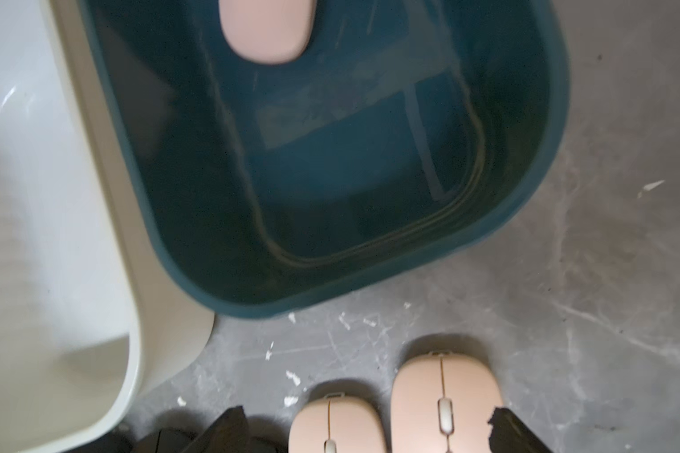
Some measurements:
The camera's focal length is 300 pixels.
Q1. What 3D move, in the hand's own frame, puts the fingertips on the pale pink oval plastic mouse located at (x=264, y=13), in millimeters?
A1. 49 mm to the left; 121 mm up; 123 mm forward.

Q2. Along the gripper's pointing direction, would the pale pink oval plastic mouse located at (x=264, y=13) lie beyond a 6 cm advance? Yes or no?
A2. Yes.

